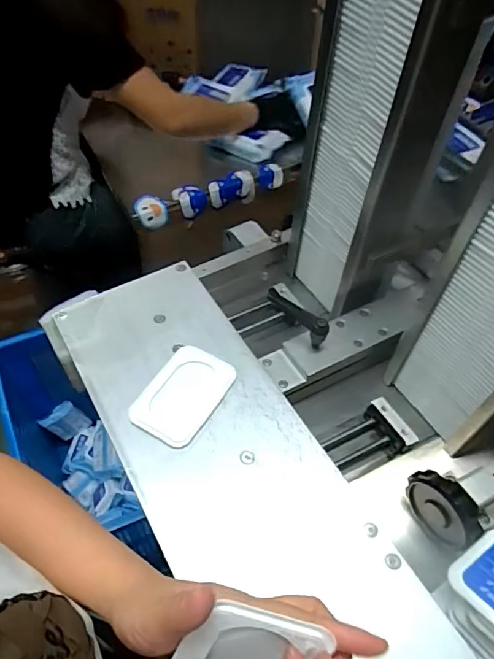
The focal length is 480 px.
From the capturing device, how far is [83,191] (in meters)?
1.154

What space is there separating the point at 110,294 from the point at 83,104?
2.182 feet

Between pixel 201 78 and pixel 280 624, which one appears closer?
pixel 280 624

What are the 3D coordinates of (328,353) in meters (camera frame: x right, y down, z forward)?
(0.084, 0.031, 0.537)

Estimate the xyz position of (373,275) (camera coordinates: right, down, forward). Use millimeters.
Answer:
(137, -54, 581)

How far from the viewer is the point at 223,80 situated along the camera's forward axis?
1327mm

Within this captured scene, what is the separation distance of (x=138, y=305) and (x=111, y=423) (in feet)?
0.527

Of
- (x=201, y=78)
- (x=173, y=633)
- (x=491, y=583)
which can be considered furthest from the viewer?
(x=201, y=78)

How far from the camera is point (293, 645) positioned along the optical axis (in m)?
0.229

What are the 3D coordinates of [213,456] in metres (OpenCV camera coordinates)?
(-0.035, 0.126, 0.454)

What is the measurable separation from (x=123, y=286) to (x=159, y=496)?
27.2 cm

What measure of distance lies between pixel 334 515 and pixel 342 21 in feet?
1.383

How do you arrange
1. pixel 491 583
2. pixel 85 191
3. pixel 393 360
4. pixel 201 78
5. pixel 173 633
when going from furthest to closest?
pixel 201 78 > pixel 85 191 > pixel 393 360 > pixel 491 583 > pixel 173 633

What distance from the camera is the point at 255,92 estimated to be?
1306mm

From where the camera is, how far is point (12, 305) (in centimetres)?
126.1

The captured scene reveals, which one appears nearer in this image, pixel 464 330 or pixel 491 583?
pixel 491 583

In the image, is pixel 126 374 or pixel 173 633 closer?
pixel 173 633

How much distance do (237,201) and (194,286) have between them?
604 millimetres

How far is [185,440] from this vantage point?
0.459m

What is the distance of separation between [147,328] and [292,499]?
252mm

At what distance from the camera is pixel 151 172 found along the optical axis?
47.99 inches

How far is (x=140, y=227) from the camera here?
106.7 cm

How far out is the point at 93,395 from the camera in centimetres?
48.8
